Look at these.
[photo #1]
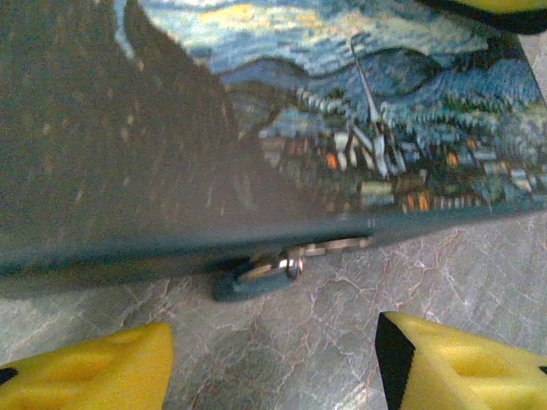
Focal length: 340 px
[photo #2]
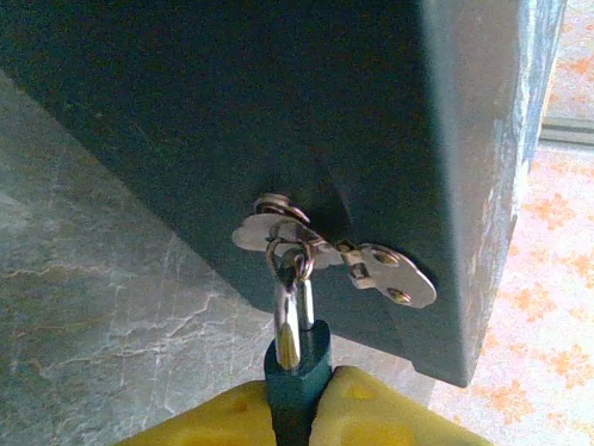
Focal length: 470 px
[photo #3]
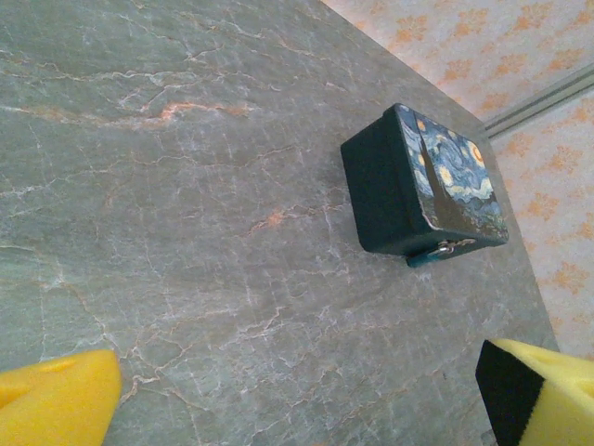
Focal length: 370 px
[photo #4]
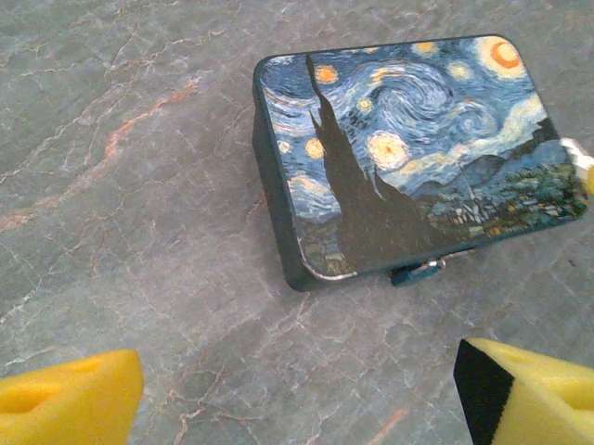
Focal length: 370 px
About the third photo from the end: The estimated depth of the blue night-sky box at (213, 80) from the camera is 60 mm.
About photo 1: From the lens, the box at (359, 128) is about 74 mm away.
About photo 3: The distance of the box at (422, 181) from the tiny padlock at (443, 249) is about 91 mm.
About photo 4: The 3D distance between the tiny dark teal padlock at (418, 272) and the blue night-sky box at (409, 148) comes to 78 mm.
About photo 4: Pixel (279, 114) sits 192 mm from the camera.
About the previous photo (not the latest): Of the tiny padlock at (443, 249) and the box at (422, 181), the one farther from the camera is the tiny padlock.
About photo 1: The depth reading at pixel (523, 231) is 202 mm.
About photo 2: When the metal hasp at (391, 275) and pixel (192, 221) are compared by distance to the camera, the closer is the metal hasp at (391, 275).
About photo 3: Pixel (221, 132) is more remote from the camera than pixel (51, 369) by 215 mm.
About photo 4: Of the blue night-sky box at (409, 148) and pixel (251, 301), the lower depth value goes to the blue night-sky box at (409, 148).
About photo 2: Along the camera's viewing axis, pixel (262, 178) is 77 mm out.
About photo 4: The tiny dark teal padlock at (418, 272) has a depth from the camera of 227 mm.
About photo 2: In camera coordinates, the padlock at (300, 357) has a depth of 80 mm.
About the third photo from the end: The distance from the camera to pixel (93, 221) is 100 mm.
